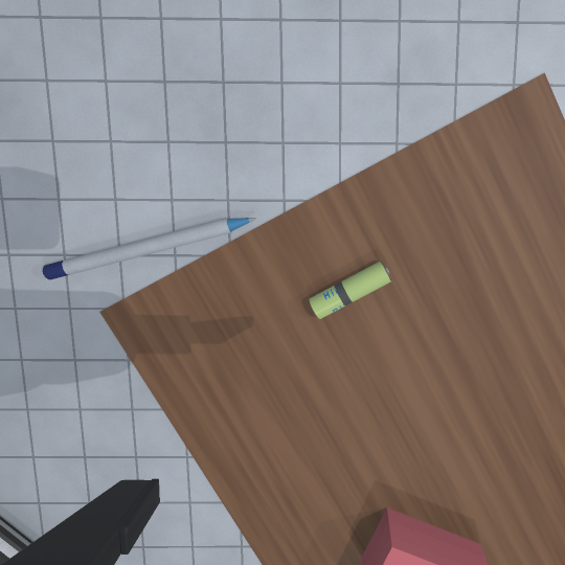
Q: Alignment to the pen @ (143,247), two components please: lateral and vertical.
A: 13.0 centimetres left, 2.6 centimetres up
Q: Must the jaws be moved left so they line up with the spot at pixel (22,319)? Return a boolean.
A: true
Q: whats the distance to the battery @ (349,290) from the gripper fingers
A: 21.0 centimetres
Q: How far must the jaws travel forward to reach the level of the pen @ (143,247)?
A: 21.5 centimetres
